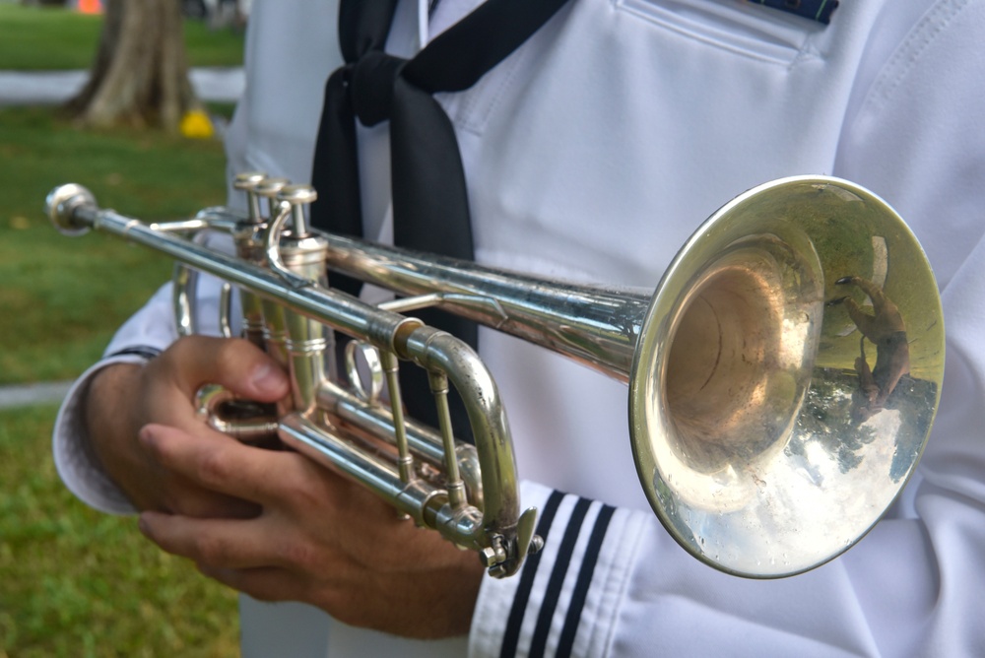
Is the breadth of the trumpet bell rim smaller than 20 centimetres?
Yes
What distance separates the trumpet bell rim from the camera, in cm?
About 47.7 centimetres
